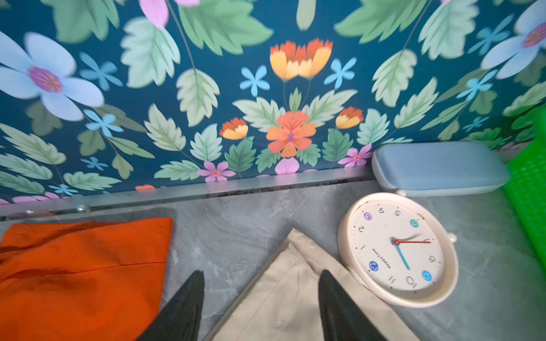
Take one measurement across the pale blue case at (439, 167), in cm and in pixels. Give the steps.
True size ~ 8.2 cm
Opposite edges: (439, 142), (441, 195)
Size in pixels = sqrt((441 - 439)**2 + (195 - 142)**2) = 53 px
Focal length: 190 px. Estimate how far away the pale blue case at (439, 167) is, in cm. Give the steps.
Distance = focal length * true size / size in pixels = 190 * 8.2 / 53 = 29.4 cm
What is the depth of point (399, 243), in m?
0.233
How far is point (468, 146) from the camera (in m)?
0.295
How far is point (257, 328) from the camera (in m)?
0.222
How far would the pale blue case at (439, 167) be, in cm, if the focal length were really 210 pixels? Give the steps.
Distance = focal length * true size / size in pixels = 210 * 8.2 / 53 = 32.5 cm
